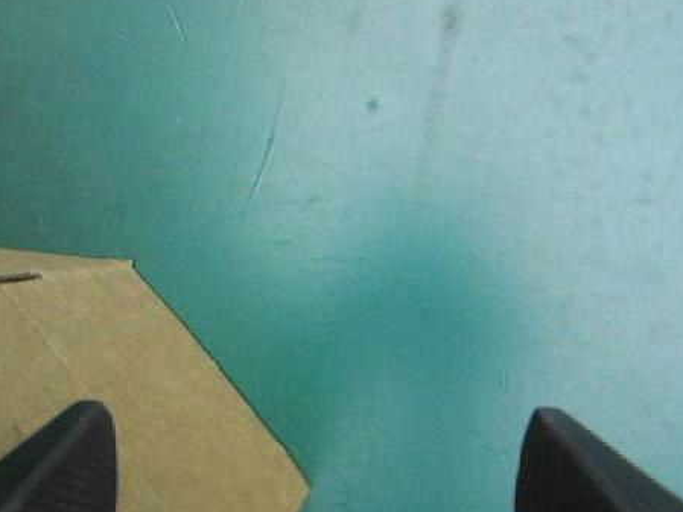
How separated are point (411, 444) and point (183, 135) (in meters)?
0.133

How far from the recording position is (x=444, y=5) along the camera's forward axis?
0.252 metres

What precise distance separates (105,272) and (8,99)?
8.0 cm

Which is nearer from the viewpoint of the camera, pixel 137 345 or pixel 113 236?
pixel 137 345

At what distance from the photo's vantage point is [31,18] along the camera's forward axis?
268 millimetres

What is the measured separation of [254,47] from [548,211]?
0.114 metres

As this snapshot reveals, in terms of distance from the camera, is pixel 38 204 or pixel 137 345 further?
pixel 38 204

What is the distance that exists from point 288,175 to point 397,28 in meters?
0.061

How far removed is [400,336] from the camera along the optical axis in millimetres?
257

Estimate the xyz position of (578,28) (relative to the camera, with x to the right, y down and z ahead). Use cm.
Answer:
(7.6, -7.3, 24.7)

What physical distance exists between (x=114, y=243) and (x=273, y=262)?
5.8 centimetres

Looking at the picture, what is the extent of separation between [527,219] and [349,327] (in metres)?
0.069

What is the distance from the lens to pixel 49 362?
0.184 m

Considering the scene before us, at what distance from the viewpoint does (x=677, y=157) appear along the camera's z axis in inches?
9.63

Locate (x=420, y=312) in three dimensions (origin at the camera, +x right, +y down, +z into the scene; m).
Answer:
(0.027, 0.019, 0.255)

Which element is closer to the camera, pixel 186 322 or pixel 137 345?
pixel 137 345

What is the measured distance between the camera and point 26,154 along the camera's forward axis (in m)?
0.270

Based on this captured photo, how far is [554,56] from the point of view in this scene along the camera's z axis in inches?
9.77

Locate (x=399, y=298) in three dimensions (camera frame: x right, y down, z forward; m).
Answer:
(0.020, 0.015, 0.256)

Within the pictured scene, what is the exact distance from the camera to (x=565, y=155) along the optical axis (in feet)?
0.815

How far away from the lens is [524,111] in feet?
0.819
